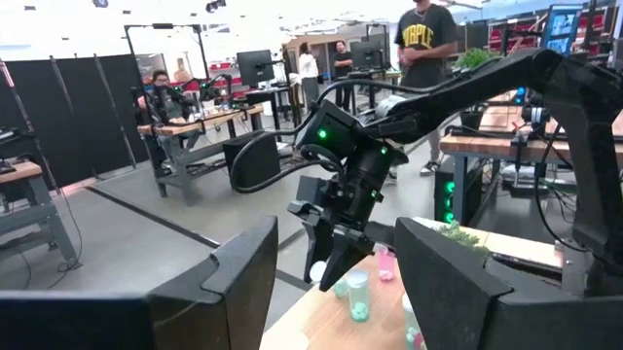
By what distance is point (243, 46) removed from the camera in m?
5.06

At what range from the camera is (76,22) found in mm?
3919

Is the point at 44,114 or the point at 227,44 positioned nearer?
the point at 44,114

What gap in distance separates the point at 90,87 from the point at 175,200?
194.6 centimetres

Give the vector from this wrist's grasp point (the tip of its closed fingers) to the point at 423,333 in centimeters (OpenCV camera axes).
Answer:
(2.0, 2.4, -2.3)

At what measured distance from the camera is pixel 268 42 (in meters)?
5.17

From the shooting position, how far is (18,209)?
91.98 inches

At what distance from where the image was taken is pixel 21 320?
0.03 metres

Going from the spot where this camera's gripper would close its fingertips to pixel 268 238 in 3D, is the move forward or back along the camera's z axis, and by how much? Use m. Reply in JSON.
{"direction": "back", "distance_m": 0.023}

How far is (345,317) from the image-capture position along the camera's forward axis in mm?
395

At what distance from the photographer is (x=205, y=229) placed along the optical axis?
2759 mm

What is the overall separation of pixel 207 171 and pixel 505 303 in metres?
3.72

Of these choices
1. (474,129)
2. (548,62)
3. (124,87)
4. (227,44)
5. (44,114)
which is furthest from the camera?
(227,44)

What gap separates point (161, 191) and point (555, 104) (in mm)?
3841

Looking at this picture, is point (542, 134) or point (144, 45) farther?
point (144, 45)

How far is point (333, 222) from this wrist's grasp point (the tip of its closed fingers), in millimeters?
320

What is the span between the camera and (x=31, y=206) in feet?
7.36

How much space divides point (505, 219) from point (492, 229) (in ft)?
0.67

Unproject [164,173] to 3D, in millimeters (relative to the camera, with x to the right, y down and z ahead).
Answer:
(-1751, -47, 3681)

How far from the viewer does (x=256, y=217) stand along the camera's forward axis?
287.5cm

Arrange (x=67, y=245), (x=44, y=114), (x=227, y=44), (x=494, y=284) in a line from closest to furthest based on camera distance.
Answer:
1. (x=494, y=284)
2. (x=67, y=245)
3. (x=44, y=114)
4. (x=227, y=44)

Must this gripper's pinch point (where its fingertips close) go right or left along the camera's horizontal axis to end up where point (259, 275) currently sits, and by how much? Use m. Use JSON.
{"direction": "left", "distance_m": 0.024}

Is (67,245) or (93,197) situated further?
(93,197)

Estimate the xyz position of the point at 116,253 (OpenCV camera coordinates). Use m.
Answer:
(-1.603, 0.617, 2.542)

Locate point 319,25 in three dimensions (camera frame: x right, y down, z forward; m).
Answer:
(0.104, -2.515, 5.196)

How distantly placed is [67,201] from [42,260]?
4.616ft

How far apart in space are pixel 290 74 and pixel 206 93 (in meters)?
1.31
